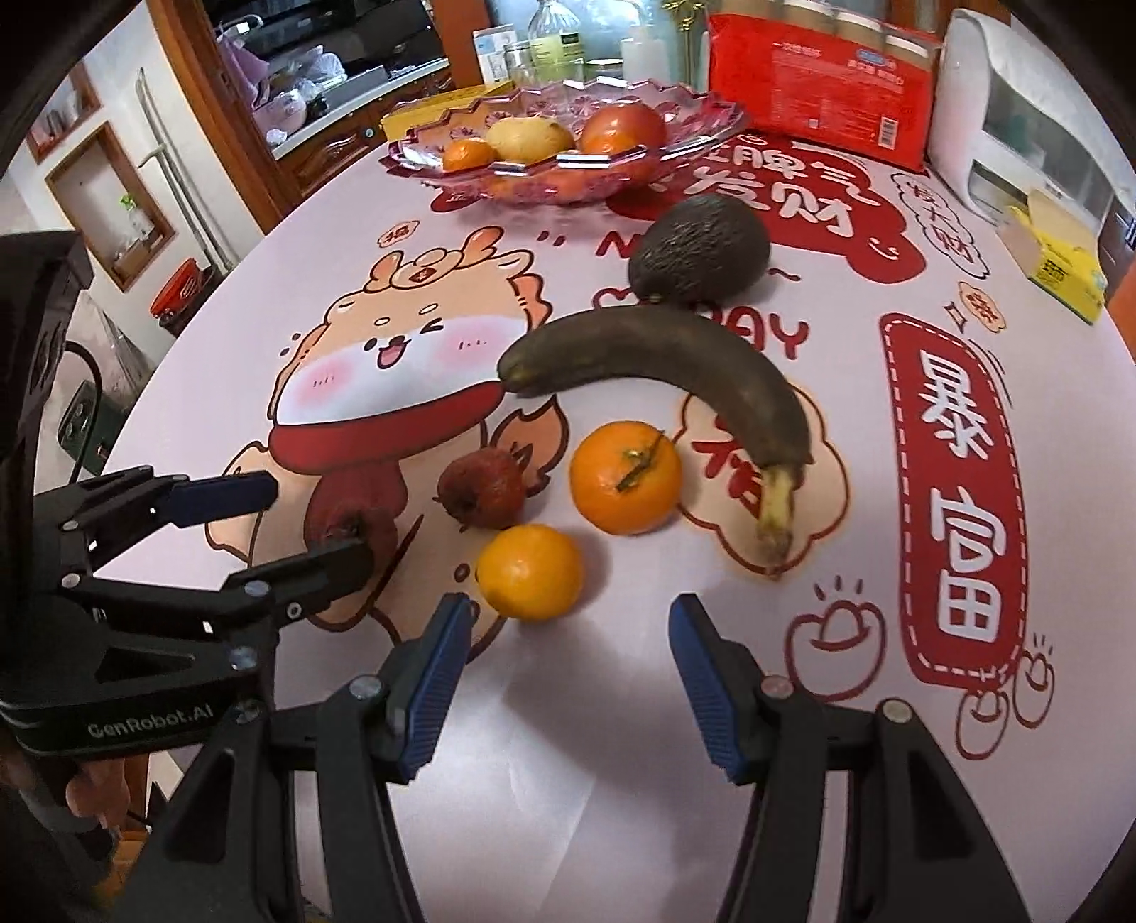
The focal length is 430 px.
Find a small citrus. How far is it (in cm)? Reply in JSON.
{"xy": [529, 571], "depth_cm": 13.1}
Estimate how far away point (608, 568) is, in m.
0.155
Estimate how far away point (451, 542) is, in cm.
16.8
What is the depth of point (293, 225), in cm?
37.1
